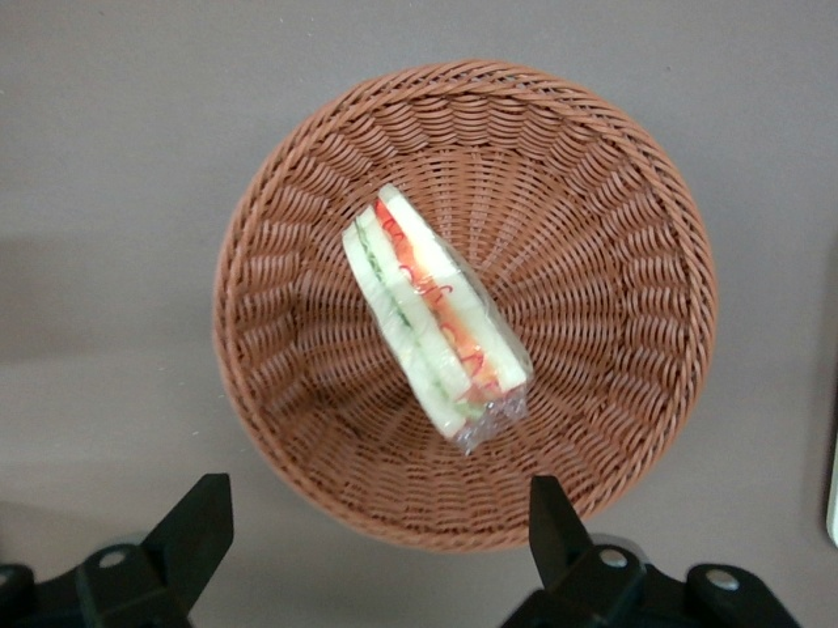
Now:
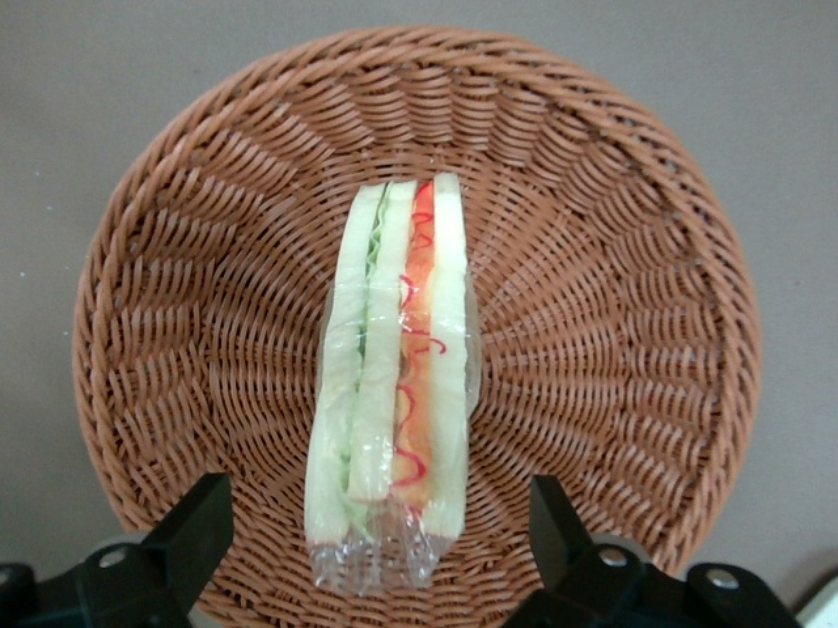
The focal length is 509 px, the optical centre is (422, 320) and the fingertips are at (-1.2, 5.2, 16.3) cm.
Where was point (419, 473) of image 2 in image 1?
[481, 361]
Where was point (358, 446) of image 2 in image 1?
[439, 372]
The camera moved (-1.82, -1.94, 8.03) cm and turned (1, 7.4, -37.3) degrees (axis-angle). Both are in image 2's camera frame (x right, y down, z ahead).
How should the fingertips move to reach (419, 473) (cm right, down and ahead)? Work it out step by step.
Match in image 1: (481, 361)
Lens distortion: small
With the camera's turn undone = (481, 361) rotated by (-1, -7.4, 37.3) degrees = (380, 376)
Shift in y = 376 - 473 = -97 px
Pixels from centre = 376 - 320 = 56 px
Depth = (focal length * move down - pixels from centre * move ahead) / shift = (509 * (-1.94) - 56 * 8.03) / (-97) = (-987.46 - 449.68) / (-97) = -1437.14 / (-97) = 14.8 cm
Right of the camera = (x - centre x) * depth / focal length = (419 - 422) * 14.8 / 509 = -0.1 cm
Down from the camera = (y - centre y) * depth / focal length = (473 - 320) * 14.8 / 509 = 4.4 cm
From the fingertips = (right, down, depth) - fingertips = (-0.1, 4.4, 14.8) - (-1.2, 5.2, 16.3) = (1.1, -0.8, -1.5) cm
Is that point where the fingertips would close? maybe
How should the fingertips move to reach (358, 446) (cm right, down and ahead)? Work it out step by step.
Match in image 1: (439, 372)
Lens distortion: small
With the camera's turn undone = (439, 372) rotated by (-1, -7.4, 37.3) degrees = (339, 360)
Shift in y = 360 - 446 = -86 px
Pixels from centre = 360 - 320 = 40 px
Depth = (focal length * move down - pixels from centre * move ahead) / shift = (509 * (-1.94) - 40 * 8.03) / (-86) = (-987.46 - 321.2) / (-86) = -1308.66 / (-86) = 15.2 cm
Right of the camera = (x - centre x) * depth / focal length = (358 - 422) * 15.2 / 509 = -1.9 cm
Down from the camera = (y - centre y) * depth / focal length = (446 - 320) * 15.2 / 509 = 3.8 cm
From the fingertips = (right, down, depth) - fingertips = (-1.9, 3.8, 15.2) - (-1.2, 5.2, 16.3) = (-0.7, -1.4, -1.1) cm
Is that point where the fingertips would close? maybe
